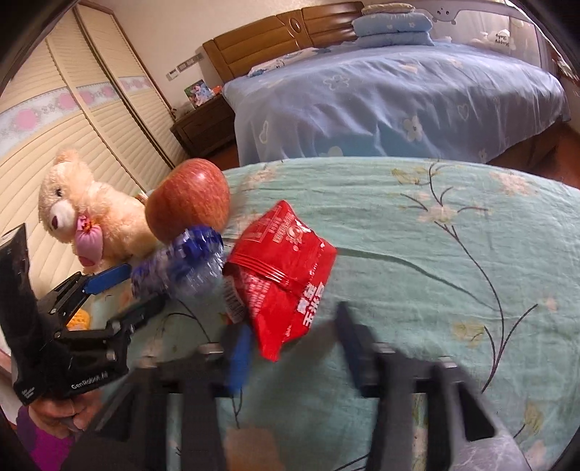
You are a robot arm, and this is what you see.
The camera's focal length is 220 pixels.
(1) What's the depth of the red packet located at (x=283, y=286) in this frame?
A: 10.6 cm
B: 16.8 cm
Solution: A
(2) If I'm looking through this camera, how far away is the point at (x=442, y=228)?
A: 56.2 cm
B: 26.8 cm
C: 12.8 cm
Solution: C
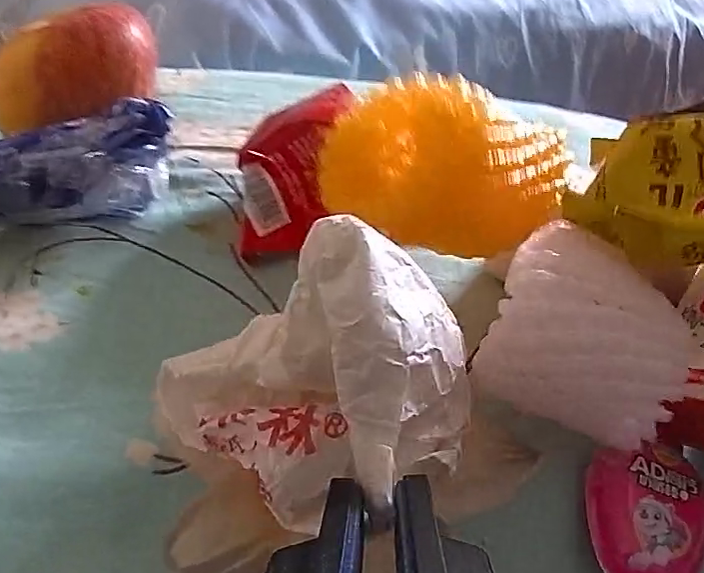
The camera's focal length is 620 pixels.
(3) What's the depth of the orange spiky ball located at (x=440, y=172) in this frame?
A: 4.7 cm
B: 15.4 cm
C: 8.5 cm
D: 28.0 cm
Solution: B
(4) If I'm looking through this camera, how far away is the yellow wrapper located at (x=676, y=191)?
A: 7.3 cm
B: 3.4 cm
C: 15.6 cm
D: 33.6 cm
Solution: C
